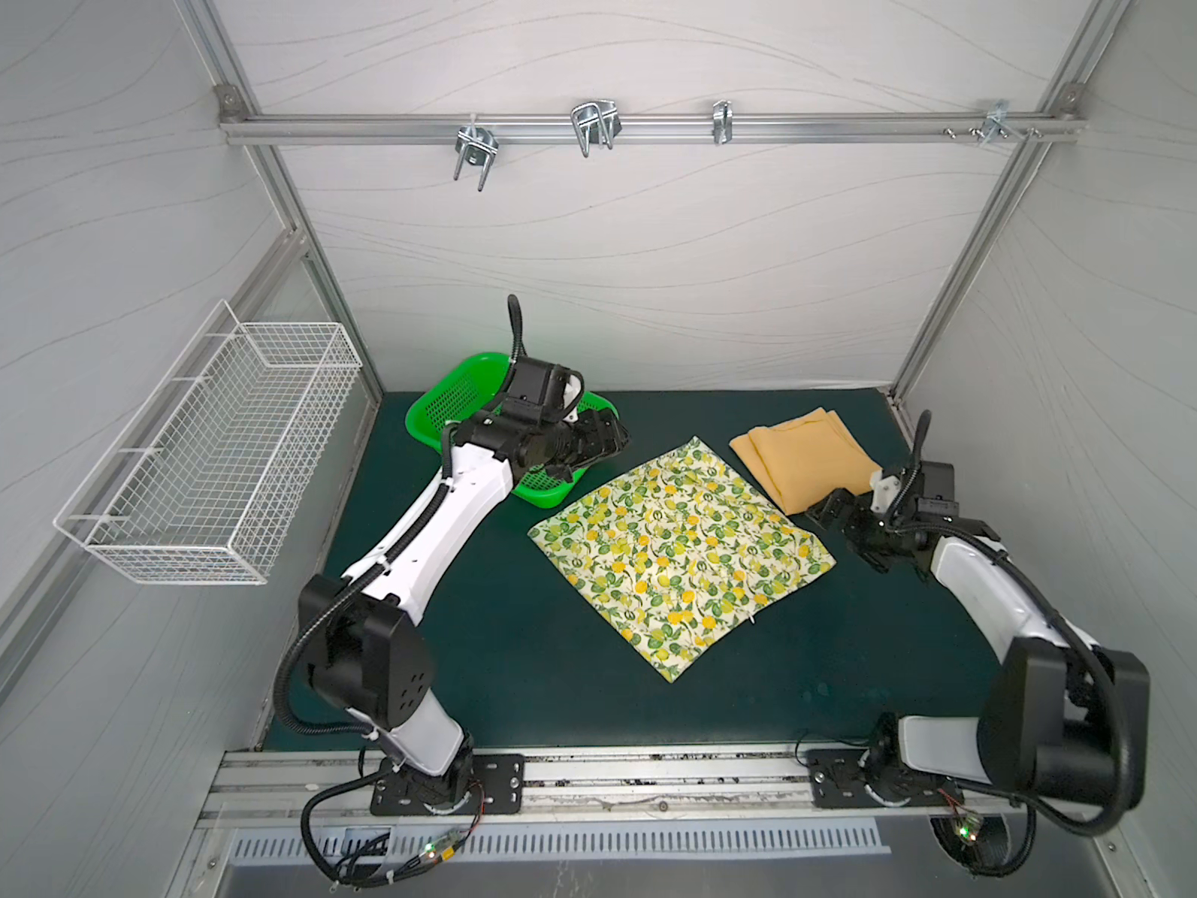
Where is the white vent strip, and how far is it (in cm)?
(388, 849), 70.9 cm
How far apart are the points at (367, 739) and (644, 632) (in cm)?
46.1
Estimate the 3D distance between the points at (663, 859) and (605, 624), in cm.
31.6
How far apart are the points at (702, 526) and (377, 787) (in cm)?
63.1
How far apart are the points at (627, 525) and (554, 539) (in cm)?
13.7
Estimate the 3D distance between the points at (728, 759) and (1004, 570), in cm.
46.0
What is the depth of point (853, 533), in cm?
80.0
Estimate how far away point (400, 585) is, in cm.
45.3
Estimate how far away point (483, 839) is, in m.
0.72
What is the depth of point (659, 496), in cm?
105.1
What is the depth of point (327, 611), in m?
0.42
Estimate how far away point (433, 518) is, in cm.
49.9
